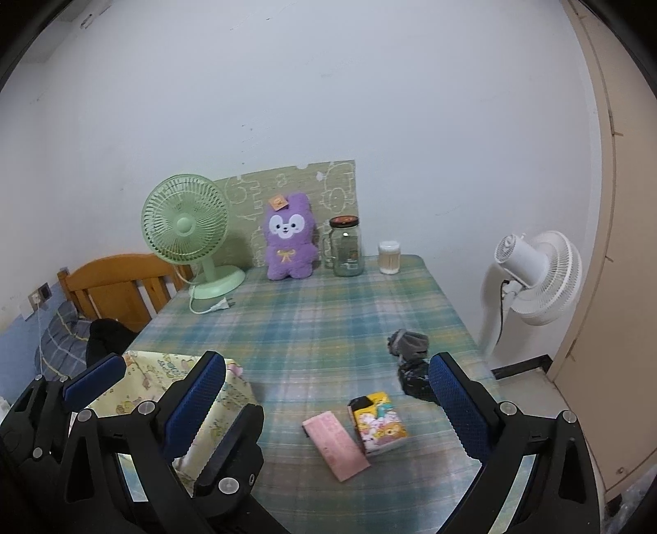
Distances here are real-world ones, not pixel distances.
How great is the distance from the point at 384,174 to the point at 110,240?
1.018 m

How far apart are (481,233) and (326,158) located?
1.707 feet

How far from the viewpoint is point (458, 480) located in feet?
0.593

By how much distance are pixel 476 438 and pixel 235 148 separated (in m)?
0.745

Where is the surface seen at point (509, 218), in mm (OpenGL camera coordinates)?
(595, 209, -644)

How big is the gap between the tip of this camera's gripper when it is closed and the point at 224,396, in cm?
16.3

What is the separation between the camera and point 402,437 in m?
0.228

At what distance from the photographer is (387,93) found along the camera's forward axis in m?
0.513

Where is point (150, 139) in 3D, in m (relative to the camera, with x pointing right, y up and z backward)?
(-0.559, 0.458, -0.559)

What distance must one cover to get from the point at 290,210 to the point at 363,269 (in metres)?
0.241

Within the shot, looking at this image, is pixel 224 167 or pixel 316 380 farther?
pixel 224 167

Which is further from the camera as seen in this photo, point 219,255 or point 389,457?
point 219,255

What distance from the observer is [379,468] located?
21.9cm

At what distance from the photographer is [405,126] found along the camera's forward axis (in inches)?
21.84

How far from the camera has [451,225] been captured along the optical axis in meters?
0.673

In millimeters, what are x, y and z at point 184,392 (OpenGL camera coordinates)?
(-52, -40, -77)

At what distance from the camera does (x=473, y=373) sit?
31.1 cm

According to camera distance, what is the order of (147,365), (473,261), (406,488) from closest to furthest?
(406,488)
(147,365)
(473,261)

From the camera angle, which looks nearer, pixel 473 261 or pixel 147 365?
pixel 147 365

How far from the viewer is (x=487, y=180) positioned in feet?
1.966

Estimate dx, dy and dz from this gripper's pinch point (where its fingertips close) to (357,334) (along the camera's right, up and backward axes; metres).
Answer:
(0.054, -0.053, -0.303)

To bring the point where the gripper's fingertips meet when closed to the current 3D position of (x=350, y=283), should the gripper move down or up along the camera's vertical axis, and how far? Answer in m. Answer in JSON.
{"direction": "up", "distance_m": 0.036}

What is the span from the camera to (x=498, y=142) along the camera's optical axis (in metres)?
0.538

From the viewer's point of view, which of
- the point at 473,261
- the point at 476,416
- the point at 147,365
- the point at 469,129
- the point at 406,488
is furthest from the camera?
the point at 473,261

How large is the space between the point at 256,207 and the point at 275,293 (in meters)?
0.265

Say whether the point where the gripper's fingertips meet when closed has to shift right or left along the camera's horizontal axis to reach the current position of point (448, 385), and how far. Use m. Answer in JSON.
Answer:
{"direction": "right", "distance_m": 0.049}

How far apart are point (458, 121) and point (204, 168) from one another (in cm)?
73.5
